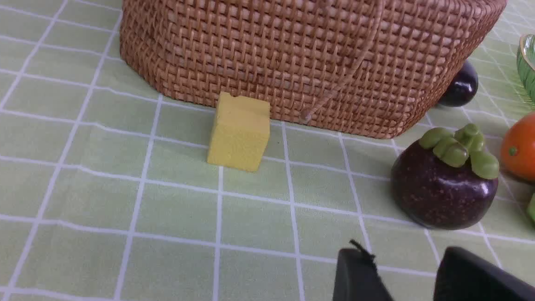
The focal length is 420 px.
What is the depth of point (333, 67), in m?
0.287
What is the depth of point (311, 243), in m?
0.265
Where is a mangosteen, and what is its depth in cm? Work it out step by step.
Position in the image: (444, 185)
Endpoints: (439, 127), (450, 230)
Span in pixels = sqrt((450 - 439)**2 + (230 - 127)**2) = 104 px
Physical span ~ 6.8 cm
Distance = focal length * physical span / span in pixels = 420 * 6.8 / 104 = 27.5 cm
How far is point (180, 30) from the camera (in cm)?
27.2
